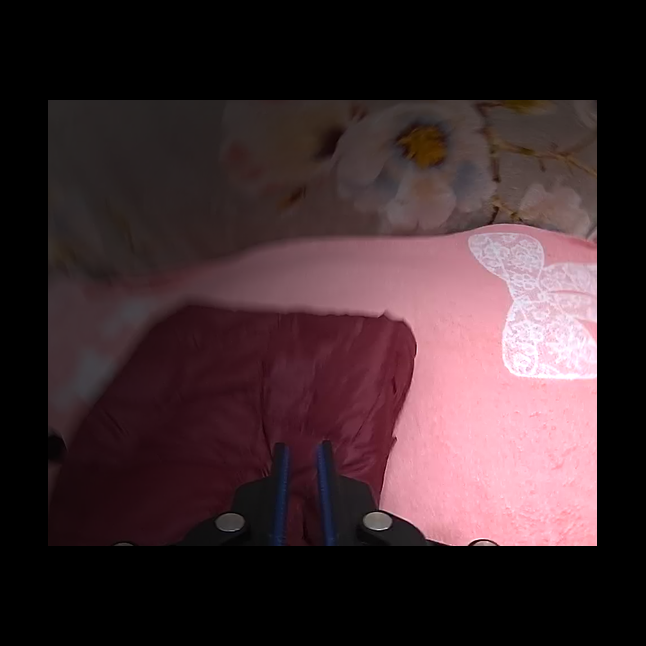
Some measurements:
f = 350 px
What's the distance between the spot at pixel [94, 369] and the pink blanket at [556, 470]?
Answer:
0.541 metres
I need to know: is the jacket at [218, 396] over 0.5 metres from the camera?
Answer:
No
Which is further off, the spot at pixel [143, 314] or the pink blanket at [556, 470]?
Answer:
The spot at pixel [143, 314]
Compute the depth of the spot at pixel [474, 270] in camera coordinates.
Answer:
0.412 metres
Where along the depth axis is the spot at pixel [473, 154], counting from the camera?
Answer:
0.405 metres
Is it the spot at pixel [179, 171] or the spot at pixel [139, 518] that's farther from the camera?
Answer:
The spot at pixel [179, 171]
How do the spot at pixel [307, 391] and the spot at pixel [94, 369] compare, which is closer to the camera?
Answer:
The spot at pixel [307, 391]
